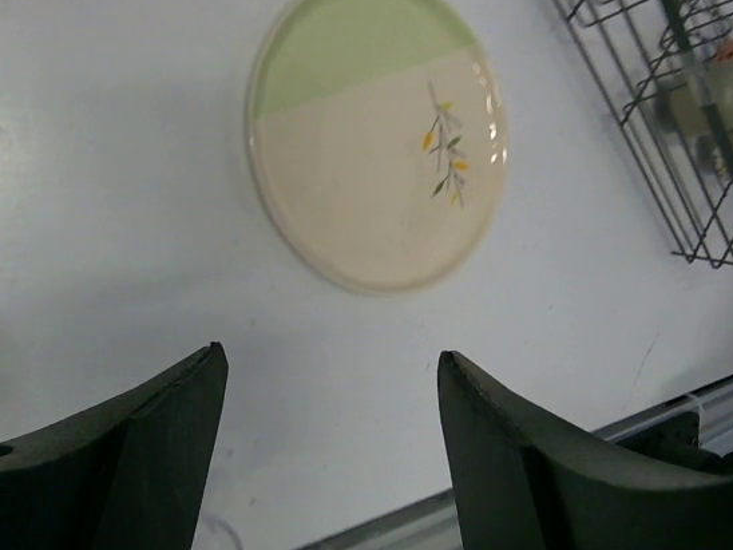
For the surface at (x=480, y=424) versus the surface at (x=539, y=301), the deeper object is the surface at (x=539, y=301).
Taking depth into account, the surface at (x=48, y=352) and the surface at (x=539, y=301) are 38.1 cm apart.
From the camera, the surface at (x=345, y=64) is more distant than the surface at (x=207, y=27) by 4.5 cm.
In the depth comparison of the surface at (x=48, y=352) and the surface at (x=232, y=301), the closer one is the surface at (x=48, y=352).
Looking through the camera, the surface at (x=220, y=170) is about 30.7 cm away.
